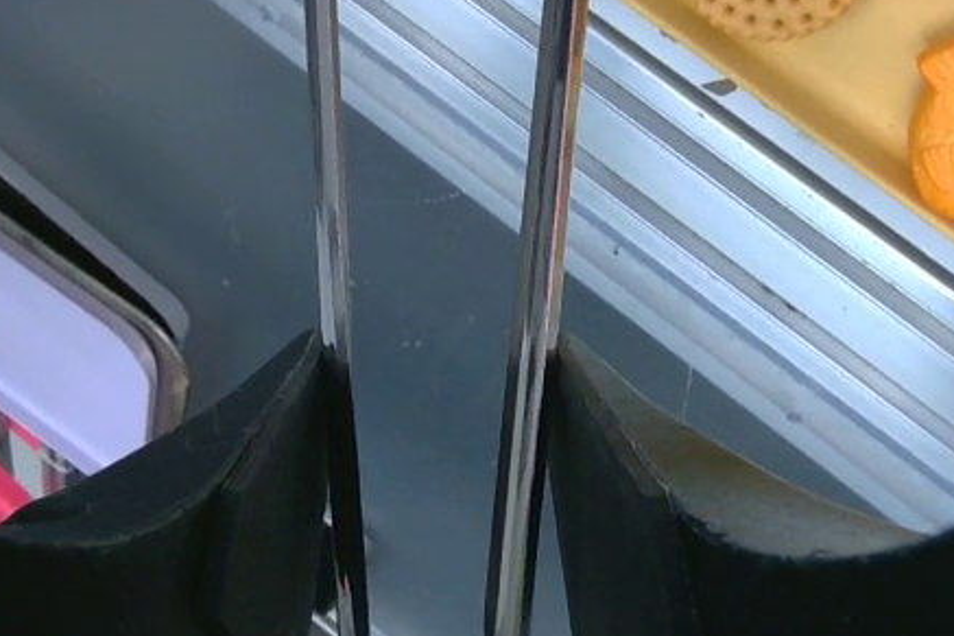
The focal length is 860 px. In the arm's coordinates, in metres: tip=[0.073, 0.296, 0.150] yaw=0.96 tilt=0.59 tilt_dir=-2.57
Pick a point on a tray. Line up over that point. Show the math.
Tray: pixel (845, 79)
Going straight down, the gripper lands at: (691, 64)
Gap right in the picture ≈ 0.038 m
Gap up in the picture ≈ 0.001 m
Picture right, in the arm's axes = (cos(yaw), sin(yaw)) = (cos(0.96), sin(0.96)) = (0.574, 0.819)
Picture up, in the arm's axes = (-sin(yaw), cos(yaw)) = (-0.819, 0.574)
Move = gap right · picture right + gap up · picture up = 0.038 · (0.574, 0.819) + 0.001 · (-0.819, 0.574) = (0.021, 0.032) m
Goal = tip + move = (0.073, 0.296) + (0.021, 0.032) = (0.094, 0.328) m
Length of the move = √(0.021² + 0.032²) = 0.038 m
Already lined up (within 0.02 m)? 0.038 ≥ 0.02, so no
